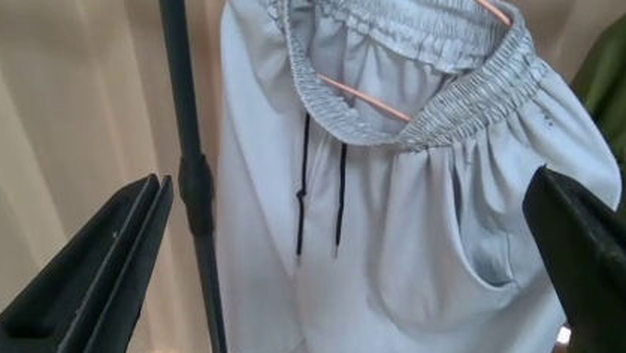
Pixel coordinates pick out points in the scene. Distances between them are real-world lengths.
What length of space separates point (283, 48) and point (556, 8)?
0.425 m

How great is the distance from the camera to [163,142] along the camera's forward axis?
0.706 m

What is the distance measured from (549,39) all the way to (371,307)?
0.459m

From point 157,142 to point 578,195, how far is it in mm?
644

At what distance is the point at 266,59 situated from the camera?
497 millimetres

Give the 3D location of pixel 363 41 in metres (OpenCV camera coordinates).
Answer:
(0.044, -0.119, 0.441)

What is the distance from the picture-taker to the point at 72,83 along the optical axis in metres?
0.643

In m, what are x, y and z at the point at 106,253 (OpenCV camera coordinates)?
(-0.048, 0.018, 0.113)

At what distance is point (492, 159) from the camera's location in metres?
0.351

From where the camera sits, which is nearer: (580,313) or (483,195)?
(580,313)

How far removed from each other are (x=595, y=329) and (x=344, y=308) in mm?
475

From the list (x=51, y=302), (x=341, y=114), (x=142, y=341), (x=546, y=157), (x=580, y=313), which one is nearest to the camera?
(x=51, y=302)

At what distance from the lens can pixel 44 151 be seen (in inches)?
27.61

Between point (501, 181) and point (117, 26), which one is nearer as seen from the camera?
point (501, 181)

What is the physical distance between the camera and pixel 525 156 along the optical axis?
33.9 centimetres

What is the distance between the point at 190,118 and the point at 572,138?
0.981 ft

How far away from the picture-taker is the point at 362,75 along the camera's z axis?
1.491ft

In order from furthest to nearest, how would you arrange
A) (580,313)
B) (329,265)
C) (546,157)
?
(329,265) > (546,157) > (580,313)

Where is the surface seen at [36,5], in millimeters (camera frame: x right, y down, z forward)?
(-322, -199, 579)

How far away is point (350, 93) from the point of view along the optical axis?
18.04 inches

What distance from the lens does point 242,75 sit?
0.530 meters

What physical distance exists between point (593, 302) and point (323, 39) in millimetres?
379

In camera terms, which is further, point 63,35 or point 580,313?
point 63,35
